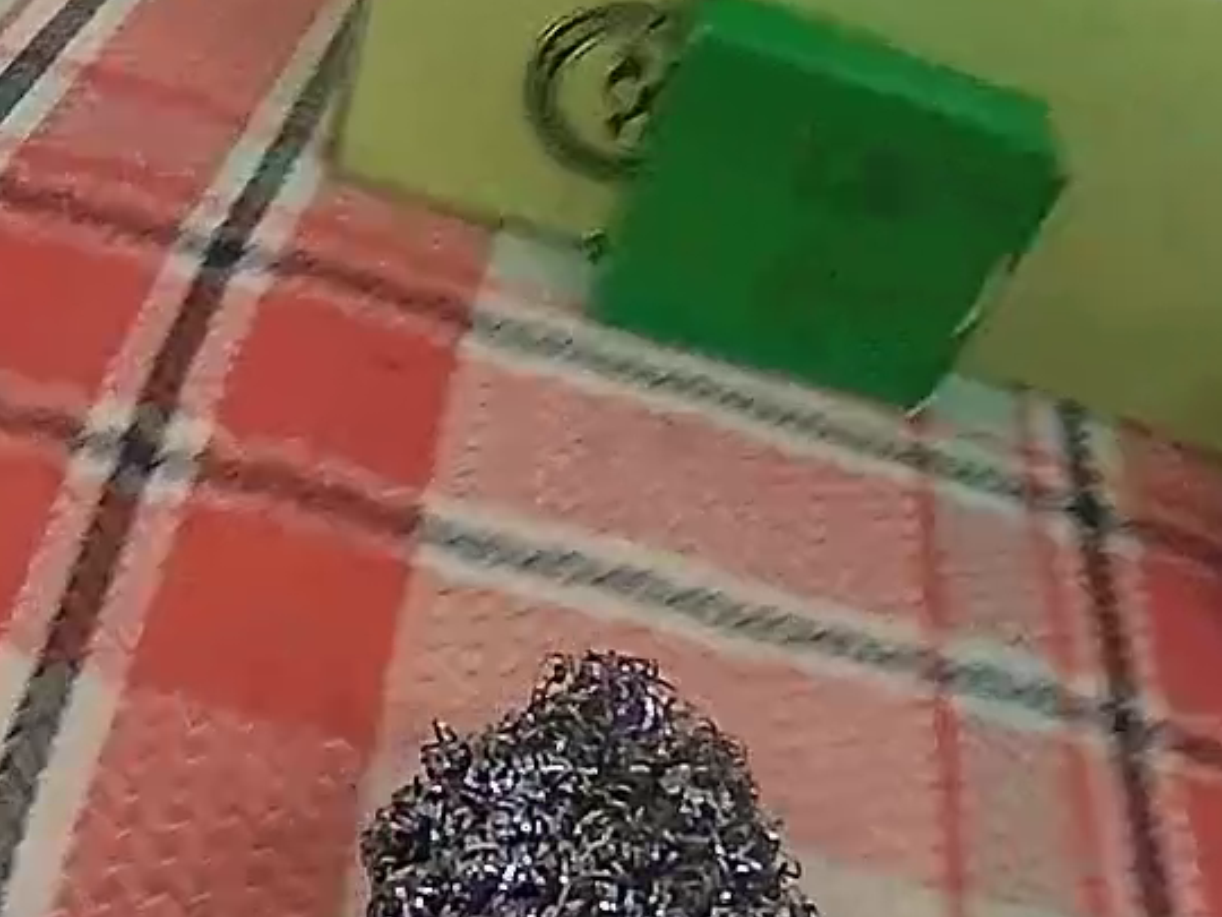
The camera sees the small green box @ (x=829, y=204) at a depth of 10.3 inches.
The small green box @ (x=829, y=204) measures 2.5 inches across.
